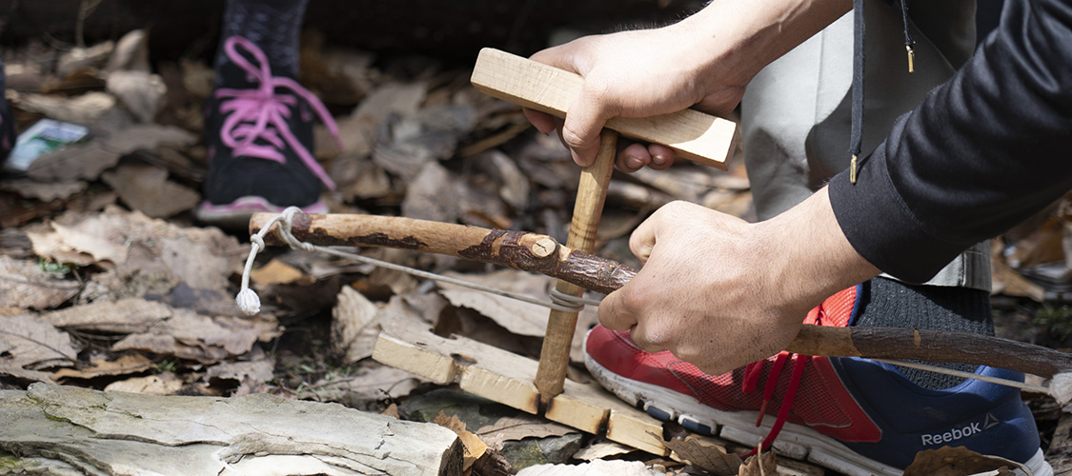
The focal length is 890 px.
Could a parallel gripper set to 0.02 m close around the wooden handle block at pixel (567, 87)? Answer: nope
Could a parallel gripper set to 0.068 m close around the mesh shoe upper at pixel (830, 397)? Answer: nope
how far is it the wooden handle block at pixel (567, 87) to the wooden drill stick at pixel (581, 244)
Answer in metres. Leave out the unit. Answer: 0.095
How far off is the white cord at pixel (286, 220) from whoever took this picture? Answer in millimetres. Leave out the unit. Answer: 557
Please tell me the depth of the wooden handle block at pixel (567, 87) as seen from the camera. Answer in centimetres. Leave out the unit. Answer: 53.5
